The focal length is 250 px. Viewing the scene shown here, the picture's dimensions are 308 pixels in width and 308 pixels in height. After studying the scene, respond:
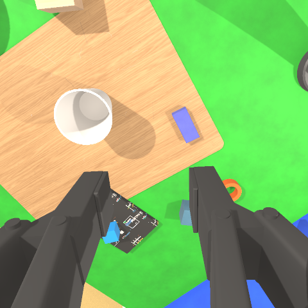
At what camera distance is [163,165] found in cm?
53.8

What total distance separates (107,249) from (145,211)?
0.491 feet

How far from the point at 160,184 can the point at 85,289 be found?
1.691 ft

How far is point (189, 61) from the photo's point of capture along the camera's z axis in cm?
45.6

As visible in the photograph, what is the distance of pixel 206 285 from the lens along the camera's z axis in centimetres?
67.0

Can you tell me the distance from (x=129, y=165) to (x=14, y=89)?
0.257m

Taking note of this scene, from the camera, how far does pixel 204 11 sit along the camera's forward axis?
424 millimetres

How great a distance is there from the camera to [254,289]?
0.564m

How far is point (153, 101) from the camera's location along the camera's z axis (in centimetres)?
48.2

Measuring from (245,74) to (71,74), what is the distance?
1.047ft

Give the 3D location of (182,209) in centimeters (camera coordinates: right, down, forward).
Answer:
(6.4, 12.4, 56.0)

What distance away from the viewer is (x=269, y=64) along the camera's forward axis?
45.9cm

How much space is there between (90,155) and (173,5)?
318 mm

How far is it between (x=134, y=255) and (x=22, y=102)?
0.437 meters

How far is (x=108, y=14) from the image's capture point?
424 millimetres

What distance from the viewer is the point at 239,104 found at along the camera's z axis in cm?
48.8

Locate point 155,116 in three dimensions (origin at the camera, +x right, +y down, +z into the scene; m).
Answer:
(0.003, -0.074, 0.494)

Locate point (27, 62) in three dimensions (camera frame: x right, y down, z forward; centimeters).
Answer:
(-22.2, -16.1, 45.4)
